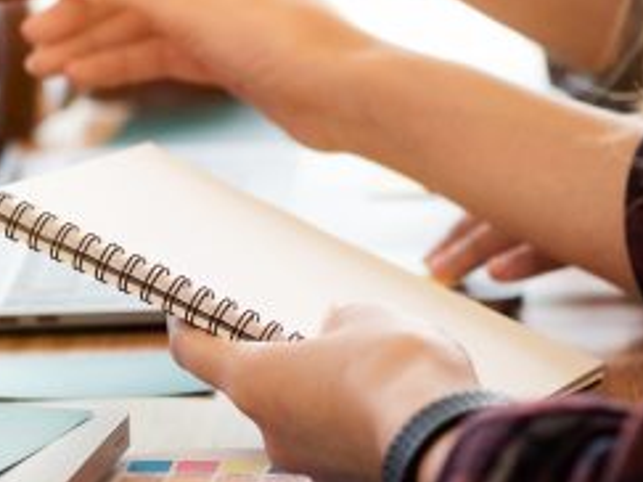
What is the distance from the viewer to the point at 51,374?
3.32 feet

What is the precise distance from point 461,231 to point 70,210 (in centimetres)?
32

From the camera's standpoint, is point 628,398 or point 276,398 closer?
point 276,398

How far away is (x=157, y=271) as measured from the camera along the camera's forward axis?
0.89 metres

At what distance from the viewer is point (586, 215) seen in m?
1.08

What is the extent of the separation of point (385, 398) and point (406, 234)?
1.62 feet

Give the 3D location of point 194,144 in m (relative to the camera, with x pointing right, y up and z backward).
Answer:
(-0.10, 0.07, -1.49)

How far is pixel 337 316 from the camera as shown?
836mm

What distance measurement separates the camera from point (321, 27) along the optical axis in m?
1.12

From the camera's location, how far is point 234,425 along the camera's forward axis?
0.94 m

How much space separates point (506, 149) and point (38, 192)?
30 cm

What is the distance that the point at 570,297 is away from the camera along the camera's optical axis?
115 centimetres

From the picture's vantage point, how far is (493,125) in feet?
3.59

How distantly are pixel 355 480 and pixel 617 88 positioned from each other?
2.37ft

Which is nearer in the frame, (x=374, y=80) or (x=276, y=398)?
(x=276, y=398)

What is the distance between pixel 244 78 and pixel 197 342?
31 cm

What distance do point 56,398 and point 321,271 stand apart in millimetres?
146

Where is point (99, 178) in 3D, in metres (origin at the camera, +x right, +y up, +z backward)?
(-0.11, 0.03, -0.96)

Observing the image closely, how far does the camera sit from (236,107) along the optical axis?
1613 millimetres

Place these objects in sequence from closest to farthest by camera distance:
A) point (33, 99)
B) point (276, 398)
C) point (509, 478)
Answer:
point (509, 478) → point (276, 398) → point (33, 99)

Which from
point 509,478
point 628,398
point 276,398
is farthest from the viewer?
point 628,398

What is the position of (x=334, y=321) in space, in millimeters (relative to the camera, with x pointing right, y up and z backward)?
(6, -34, -834)

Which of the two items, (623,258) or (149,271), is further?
(623,258)
